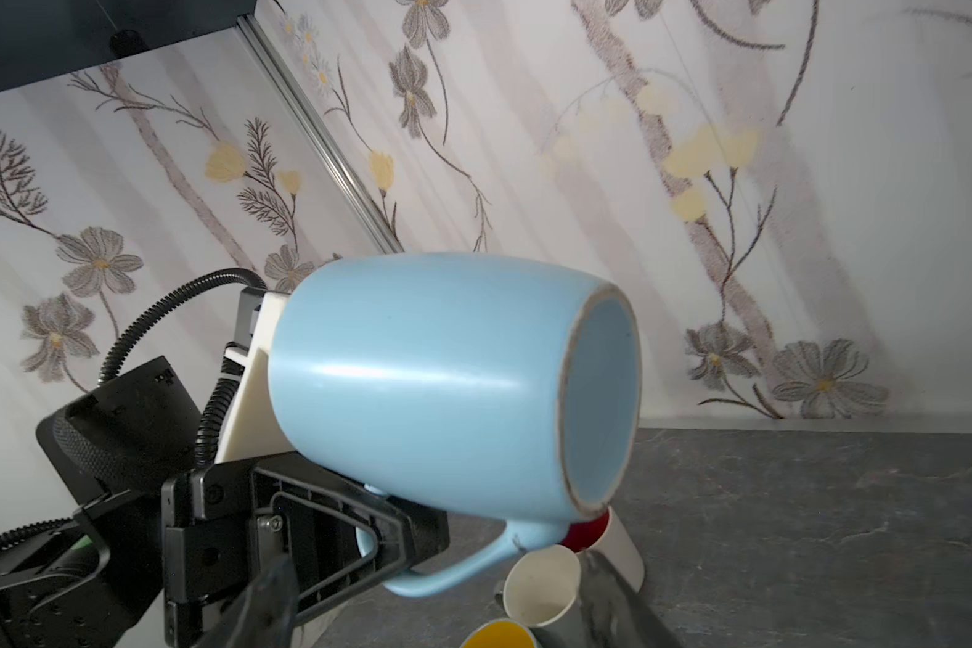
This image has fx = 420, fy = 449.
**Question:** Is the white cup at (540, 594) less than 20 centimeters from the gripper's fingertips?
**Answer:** No.

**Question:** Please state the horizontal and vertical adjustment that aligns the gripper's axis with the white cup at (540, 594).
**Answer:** Right 10.7 centimeters, down 30.8 centimeters.

